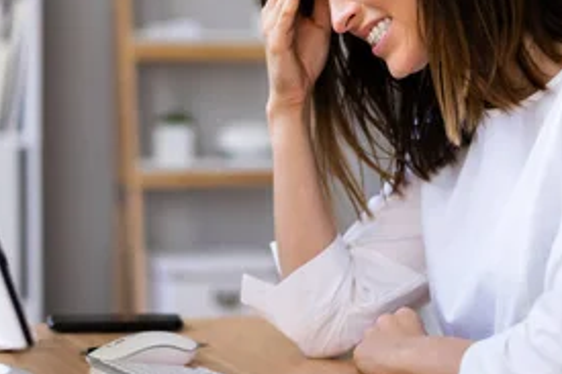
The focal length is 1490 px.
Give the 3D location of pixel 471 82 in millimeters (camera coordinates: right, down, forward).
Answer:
(217, -119, 1700)

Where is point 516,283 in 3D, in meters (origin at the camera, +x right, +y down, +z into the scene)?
(0.26, 0.11, 1.68)

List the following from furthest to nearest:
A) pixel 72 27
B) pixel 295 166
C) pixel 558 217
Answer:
pixel 72 27
pixel 295 166
pixel 558 217

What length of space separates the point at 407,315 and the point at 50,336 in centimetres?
49

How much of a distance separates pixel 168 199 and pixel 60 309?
417mm

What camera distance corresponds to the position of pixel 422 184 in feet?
6.35

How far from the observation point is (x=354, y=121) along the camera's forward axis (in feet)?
6.78

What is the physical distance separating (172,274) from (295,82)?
1805 millimetres

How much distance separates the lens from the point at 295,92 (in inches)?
77.5

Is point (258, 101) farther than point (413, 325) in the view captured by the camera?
Yes

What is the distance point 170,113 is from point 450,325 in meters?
2.29

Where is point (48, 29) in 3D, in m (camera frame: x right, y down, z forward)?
(-0.62, -0.42, 3.94)

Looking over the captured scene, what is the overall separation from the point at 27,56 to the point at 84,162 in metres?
0.47

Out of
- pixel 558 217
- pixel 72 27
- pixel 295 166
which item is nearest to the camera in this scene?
pixel 558 217

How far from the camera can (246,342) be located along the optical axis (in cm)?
190

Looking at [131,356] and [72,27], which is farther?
[72,27]

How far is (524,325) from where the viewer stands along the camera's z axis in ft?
4.67

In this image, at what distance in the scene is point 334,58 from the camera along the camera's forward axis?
2.02 m

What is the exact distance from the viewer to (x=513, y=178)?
176 cm

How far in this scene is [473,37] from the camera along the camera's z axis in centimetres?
168

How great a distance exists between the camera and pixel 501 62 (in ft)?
5.50

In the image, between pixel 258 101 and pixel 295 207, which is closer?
pixel 295 207

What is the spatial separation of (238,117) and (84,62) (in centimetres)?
45
